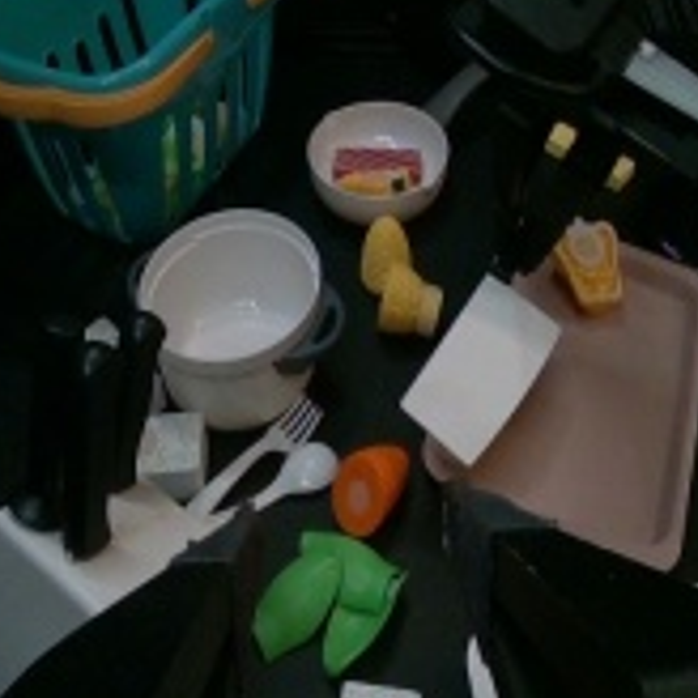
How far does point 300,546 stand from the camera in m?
0.364

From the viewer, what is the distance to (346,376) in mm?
433

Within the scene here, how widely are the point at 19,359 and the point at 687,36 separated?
0.630m

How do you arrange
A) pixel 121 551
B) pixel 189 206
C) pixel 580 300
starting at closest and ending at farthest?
pixel 121 551 → pixel 580 300 → pixel 189 206

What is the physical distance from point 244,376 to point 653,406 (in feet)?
0.805

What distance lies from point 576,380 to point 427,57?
0.333 metres

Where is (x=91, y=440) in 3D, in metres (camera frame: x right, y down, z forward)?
(-0.083, 0.022, 0.213)

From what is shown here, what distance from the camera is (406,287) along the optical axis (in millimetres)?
431

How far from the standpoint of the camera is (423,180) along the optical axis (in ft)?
1.721

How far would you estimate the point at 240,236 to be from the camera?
45.0 centimetres

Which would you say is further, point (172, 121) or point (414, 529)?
point (172, 121)

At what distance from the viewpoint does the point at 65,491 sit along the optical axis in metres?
0.217

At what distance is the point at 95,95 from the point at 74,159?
0.243ft

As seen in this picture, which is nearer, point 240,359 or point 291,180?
point 240,359

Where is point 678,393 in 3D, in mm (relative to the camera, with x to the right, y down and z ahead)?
(201, 21, 405)

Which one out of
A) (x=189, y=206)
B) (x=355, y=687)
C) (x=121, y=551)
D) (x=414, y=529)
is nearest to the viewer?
(x=121, y=551)

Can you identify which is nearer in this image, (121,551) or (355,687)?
(121,551)

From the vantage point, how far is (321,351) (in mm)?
388

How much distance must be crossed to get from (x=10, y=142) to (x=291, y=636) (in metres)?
0.442

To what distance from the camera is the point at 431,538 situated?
36.3 centimetres

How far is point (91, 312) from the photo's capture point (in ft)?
1.602

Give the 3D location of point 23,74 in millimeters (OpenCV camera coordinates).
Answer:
(-207, -131, 431)

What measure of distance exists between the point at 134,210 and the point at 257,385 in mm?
180
